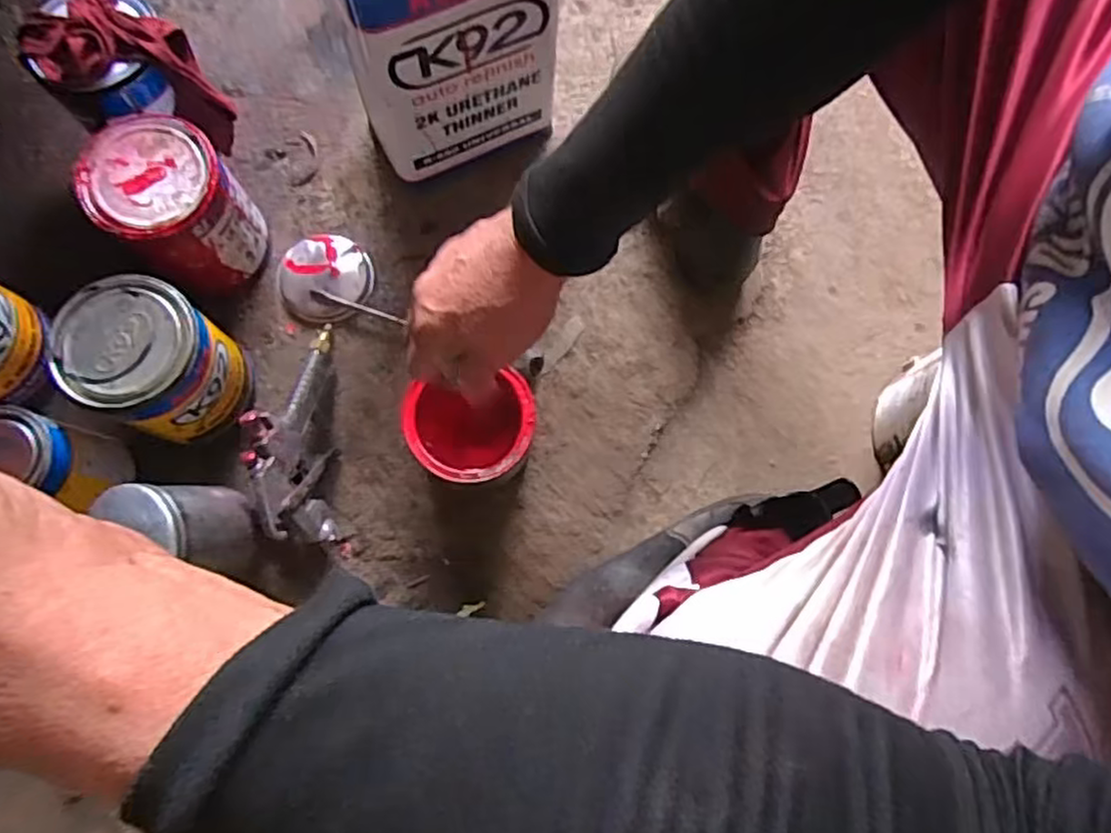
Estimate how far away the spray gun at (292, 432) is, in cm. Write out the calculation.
Endpoints: (324, 326), (342, 555)
Real size ≈ 19.2 cm
Size in pixels = √((342 − 324)² + (555 − 326)²) = 230 px
Focal length ≈ 720 px
Depth = focal length × real size ÷ size in pixels = 720 × 19.2 ÷ 230 = 60.1 cm
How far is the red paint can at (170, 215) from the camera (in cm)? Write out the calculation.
Endpoints: (91, 138), (266, 262)
Real size ≈ 18.5 cm
Size in pixels = √((266 − 91)² + (262 − 138)²) = 214 px
Depth = focal length × real size ÷ size in pixels = 720 × 18.5 ÷ 214 = 62.2 cm
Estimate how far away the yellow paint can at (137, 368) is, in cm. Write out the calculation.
Endpoints: (46, 360), (248, 360)
Real size ≈ 16.5 cm
Size in pixels = 248 − 46 = 202 px
Depth = focal length × real size ÷ size in pixels = 720 × 16.5 ÷ 202 = 58.8 cm
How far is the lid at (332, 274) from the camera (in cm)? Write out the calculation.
Endpoints: (277, 279), (375, 279)
Real size ≈ 9.2 cm
Size in pixels = 375 − 277 = 98 px
Depth = focal length × real size ÷ size in pixels = 720 × 9.2 ÷ 98 = 67.6 cm
